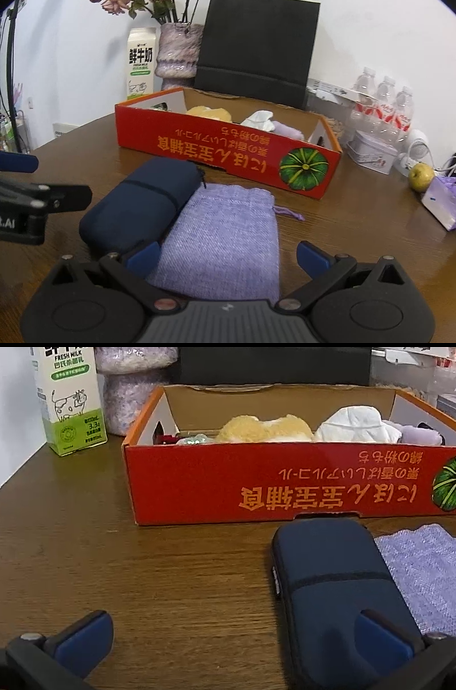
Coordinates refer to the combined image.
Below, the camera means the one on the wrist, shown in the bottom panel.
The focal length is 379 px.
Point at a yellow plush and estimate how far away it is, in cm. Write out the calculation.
Position in the image: (261, 430)
Edges: (219, 429), (309, 427)
Apparent span = sqrt((309 - 219)**2 + (429 - 427)**2) = 90 px
True span ~ 9.2 cm
Depth = focal length * true span / apparent span = 379 * 9.2 / 90 = 38.7 cm
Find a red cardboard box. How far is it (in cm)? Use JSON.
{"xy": [307, 486], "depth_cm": 29.9}
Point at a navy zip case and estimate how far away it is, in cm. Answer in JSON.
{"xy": [333, 588], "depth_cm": 20.7}
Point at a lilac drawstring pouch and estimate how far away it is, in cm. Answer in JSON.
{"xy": [449, 583], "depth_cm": 23.4}
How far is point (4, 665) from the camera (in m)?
0.08
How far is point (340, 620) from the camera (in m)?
0.19
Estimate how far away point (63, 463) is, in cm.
44.8
